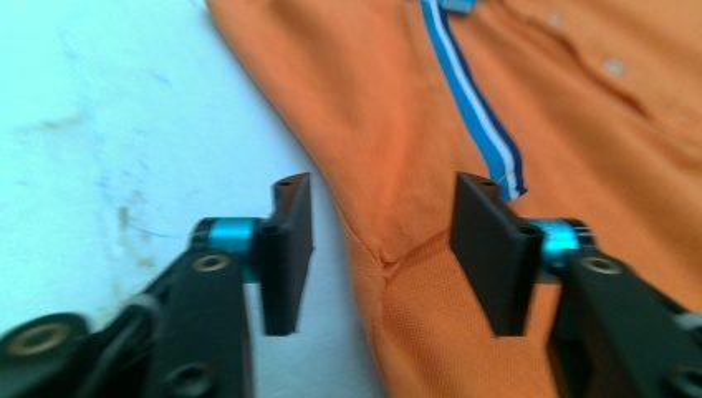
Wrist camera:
- State how much farther from the camera the orange short-sleeved polo shirt at x=512, y=106 is than the white foam sheet at x=106, y=116. Roughly is fine.
- 3 centimeters.
- Work out how far the orange short-sleeved polo shirt at x=512, y=106 is from the white foam sheet at x=106, y=116.
[a] 20 centimeters [b] 29 centimeters [c] 41 centimeters [d] 59 centimeters
- a
- Give the depth of the point at x=333, y=52 relative to the camera.
[a] 18 centimeters [b] 9 centimeters
- a
- Which one is deeper in the image, the point at x=550, y=239 or the point at x=312, y=143?
[a] the point at x=550, y=239 [b] the point at x=312, y=143
- b
- Would you say the point at x=403, y=355 is behind the point at x=547, y=165, depth-wise, from the camera's view?
[a] Yes [b] No
- b
- Is it the case that the point at x=139, y=322 is closer to the camera than the point at x=447, y=178?
[a] No [b] Yes
- b
- What distance separates the point at x=547, y=165 from the point at x=312, y=143?
[a] 7 centimeters [b] 3 centimeters [c] 5 centimeters [d] 11 centimeters
- d
